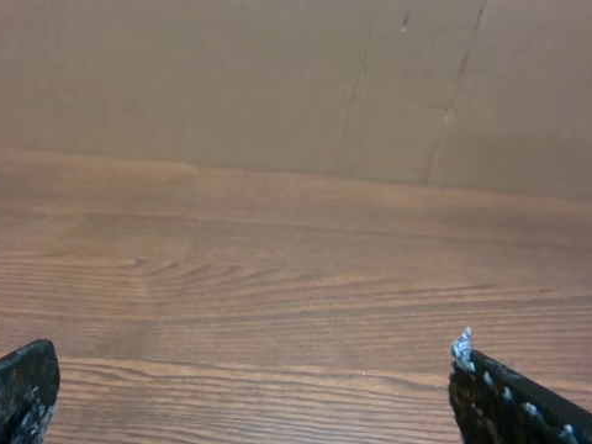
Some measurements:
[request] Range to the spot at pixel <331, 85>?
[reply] 57.7 cm
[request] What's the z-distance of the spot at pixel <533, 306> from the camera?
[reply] 42.5 cm
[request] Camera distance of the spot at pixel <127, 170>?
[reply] 55.1 cm
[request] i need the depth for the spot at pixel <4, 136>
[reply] 55.5 cm
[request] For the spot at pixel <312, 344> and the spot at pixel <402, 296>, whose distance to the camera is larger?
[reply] The spot at pixel <402, 296>
